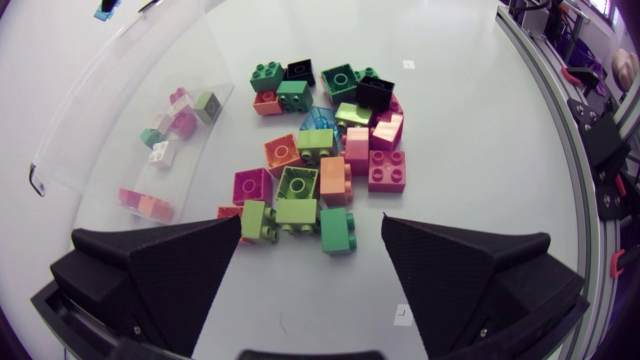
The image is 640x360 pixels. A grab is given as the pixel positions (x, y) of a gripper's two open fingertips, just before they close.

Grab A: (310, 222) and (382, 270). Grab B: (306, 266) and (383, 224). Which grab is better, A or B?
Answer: B

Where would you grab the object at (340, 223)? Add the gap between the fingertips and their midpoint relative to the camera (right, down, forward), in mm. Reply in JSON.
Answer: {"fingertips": [[319, 266], [365, 210]], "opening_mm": 59, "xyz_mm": [26, 60, 174]}

